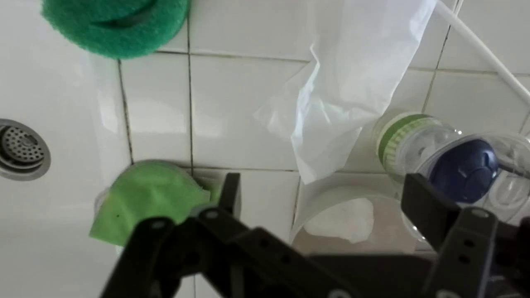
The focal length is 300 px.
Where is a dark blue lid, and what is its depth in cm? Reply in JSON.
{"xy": [463, 169], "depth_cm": 21.2}
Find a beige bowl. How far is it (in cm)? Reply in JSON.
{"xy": [393, 225], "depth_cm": 30.8}
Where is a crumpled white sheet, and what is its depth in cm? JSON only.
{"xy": [352, 70], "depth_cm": 25.8}
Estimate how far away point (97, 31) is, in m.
0.21
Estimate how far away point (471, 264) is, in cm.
8.2
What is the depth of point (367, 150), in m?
0.31
